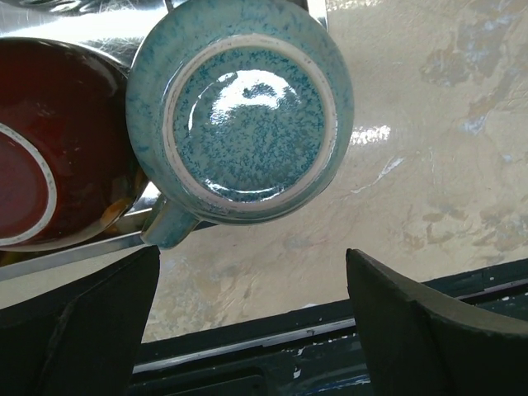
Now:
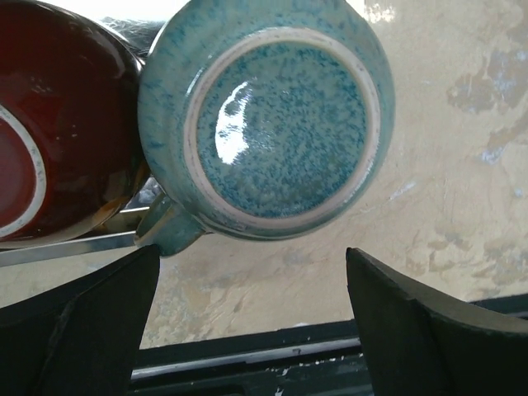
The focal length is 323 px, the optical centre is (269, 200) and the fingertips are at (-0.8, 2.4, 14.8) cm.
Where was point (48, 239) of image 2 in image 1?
[67, 241]
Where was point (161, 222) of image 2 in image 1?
[159, 216]
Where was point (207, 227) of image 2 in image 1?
[199, 216]
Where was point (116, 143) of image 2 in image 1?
[113, 151]
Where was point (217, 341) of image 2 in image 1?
[232, 327]
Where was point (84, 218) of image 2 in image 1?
[95, 220]
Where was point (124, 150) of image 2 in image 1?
[121, 157]
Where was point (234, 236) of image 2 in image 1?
[221, 221]
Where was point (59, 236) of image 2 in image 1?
[76, 237]
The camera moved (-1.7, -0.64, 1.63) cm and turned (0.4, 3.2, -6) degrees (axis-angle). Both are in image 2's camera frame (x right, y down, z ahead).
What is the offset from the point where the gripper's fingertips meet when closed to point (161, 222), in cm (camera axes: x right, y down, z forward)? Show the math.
Match in image 1: (159, 216)
Lens distortion: small
With the camera's turn undone = (159, 216) rotated by (-0.4, -3.2, 6) degrees = (137, 206)
Disparity in x = 137 − 161 = -24 px
Pixels from centre = 137 − 269 = -132 px
Depth = (focal length × move right − pixels from centre × move ahead) / disparity = (323 × (-1.7) − (-132) × 1.63) / (-24) = (-549.1 − (-215.16)) / (-24) = -333.94 / (-24) = 13.9 cm
Right of the camera = (x − centre x) × depth / focal length = (161 − 269) × 13.9 / 323 = -4.6 cm
Down from the camera = (y − centre y) × depth / focal length = (222 − 200) × 13.9 / 323 = 0.9 cm
From the fingertips = (right, down, depth) − fingertips = (-4.6, 0.9, 13.9) − (-0.8, 2.4, 14.8) = (-3.8, -1.5, -0.9) cm
Is that point where the fingertips would close? maybe
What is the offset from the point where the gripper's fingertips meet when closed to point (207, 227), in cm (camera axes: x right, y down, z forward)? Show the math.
Match in image 1: (199, 216)
Lens distortion: small
With the camera's turn undone = (199, 216) rotated by (-0.4, -3.2, 6) degrees = (178, 210)
Disparity in x = 178 − 207 = -29 px
Pixels from centre = 178 − 269 = -91 px
Depth = (focal length × move right − pixels from centre × move ahead) / disparity = (323 × (-1.7) − (-91) × 1.63) / (-29) = (-549.1 − (-148.33)) / (-29) = -400.77 / (-29) = 13.8 cm
Right of the camera = (x − centre x) × depth / focal length = (207 − 269) × 13.8 / 323 = -2.6 cm
Down from the camera = (y − centre y) × depth / focal length = (227 − 200) × 13.8 / 323 = 1.2 cm
From the fingertips = (right, down, depth) − fingertips = (-2.6, 1.2, 13.8) − (-0.8, 2.4, 14.8) = (-1.8, -1.2, -1.0) cm
Is that point where the fingertips would close? maybe
